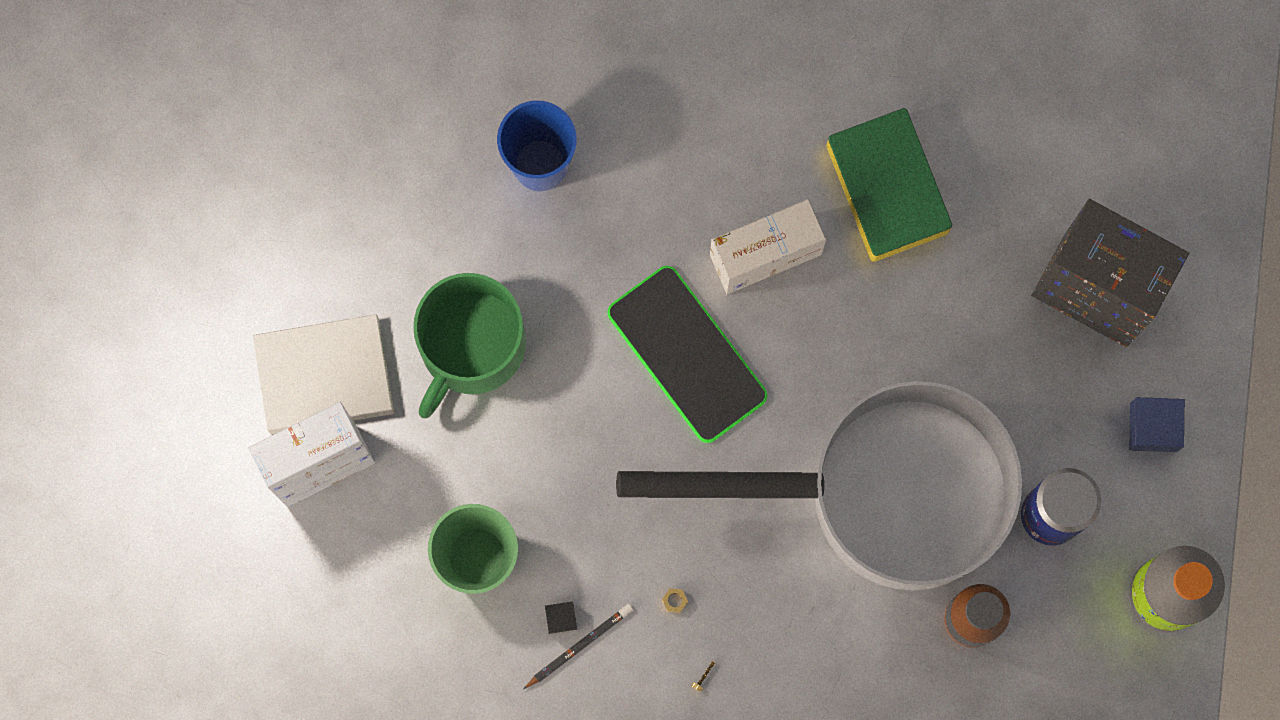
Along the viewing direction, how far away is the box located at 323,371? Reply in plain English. The distance from the camera to the box located at 323,371 is 3.10 metres.
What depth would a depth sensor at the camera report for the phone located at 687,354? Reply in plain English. Measured from the camera, the phone located at 687,354 is 3.12 metres away.
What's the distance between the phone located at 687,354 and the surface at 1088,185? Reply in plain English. The 3D distance between the phone located at 687,354 and the surface at 1088,185 comes to 0.38 metres.
